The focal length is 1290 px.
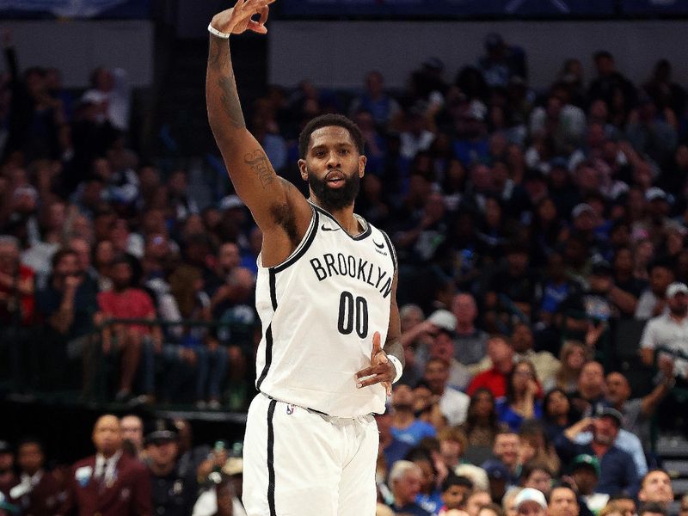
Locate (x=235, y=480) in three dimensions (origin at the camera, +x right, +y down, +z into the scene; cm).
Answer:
(-85, 174, 1008)

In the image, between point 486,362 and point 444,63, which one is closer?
point 486,362

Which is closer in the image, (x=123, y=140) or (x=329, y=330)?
(x=329, y=330)

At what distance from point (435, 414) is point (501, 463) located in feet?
3.48

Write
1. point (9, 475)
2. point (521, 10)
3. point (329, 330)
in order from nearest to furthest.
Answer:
point (329, 330) → point (9, 475) → point (521, 10)

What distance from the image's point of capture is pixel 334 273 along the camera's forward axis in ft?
17.3

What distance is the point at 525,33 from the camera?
18.6m

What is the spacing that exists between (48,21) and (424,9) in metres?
5.48

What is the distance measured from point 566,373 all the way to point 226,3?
11.0 metres

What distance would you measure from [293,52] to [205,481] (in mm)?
9452

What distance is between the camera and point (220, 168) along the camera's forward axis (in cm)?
1666

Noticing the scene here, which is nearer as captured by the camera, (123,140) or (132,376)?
(132,376)

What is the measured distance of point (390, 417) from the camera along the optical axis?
10.9 metres

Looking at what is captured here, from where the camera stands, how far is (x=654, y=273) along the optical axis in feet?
41.2

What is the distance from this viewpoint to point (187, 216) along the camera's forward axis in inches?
568

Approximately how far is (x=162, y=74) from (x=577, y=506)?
39.1 feet

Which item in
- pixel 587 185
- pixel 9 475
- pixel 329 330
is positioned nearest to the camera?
pixel 329 330

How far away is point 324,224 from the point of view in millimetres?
5340

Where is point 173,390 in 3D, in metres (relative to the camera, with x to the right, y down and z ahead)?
(-1.60, 1.24, 12.09)

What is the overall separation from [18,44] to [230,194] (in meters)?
4.83

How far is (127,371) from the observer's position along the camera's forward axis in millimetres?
11953

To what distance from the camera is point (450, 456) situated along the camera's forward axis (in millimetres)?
10570

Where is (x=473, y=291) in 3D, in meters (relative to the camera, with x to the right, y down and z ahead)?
(1.34, 0.35, 13.32)
